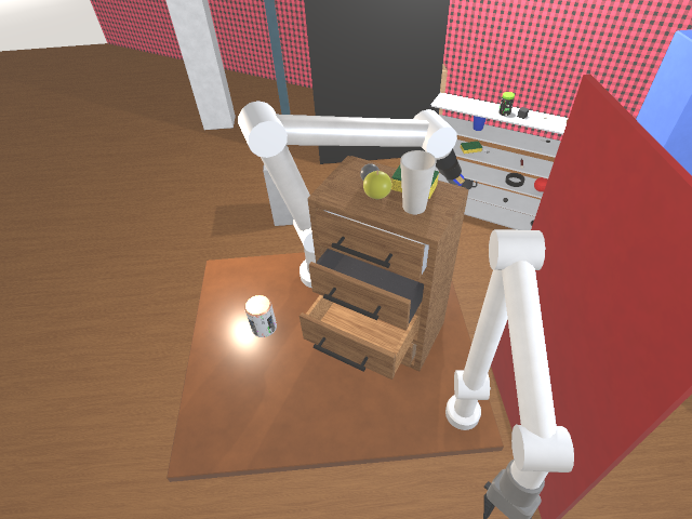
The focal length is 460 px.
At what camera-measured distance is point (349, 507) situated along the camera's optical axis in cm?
175.9

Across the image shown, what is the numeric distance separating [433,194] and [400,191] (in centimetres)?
6.9

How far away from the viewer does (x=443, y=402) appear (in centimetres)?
117.2

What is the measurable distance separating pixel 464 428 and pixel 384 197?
594mm

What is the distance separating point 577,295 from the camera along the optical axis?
131.1 centimetres

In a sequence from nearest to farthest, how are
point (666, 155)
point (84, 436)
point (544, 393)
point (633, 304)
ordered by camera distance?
point (544, 393) → point (666, 155) → point (633, 304) → point (84, 436)

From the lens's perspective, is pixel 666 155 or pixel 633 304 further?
pixel 633 304

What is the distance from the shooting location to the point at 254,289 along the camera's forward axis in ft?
4.79

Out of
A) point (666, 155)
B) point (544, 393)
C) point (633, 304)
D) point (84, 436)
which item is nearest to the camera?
point (544, 393)

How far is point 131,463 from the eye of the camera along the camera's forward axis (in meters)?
1.91

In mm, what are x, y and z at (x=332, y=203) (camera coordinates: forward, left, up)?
(976, 29, 118)

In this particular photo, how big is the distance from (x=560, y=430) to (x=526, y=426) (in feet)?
0.16

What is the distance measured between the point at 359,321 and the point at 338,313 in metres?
0.06

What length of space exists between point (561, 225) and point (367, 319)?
26.12 inches

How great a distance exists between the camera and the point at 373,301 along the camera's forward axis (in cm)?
101.2

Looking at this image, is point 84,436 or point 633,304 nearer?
point 633,304

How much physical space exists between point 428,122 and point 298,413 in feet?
2.69

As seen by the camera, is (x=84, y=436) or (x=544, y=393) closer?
(x=544, y=393)

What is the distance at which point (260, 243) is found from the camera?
2.78 metres

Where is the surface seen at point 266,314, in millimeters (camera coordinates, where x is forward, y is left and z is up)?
(1265, 218, -150)

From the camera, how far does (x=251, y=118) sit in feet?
3.38

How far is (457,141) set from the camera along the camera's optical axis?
2720mm

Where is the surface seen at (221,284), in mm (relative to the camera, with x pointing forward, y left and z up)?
(1479, 400, -81)
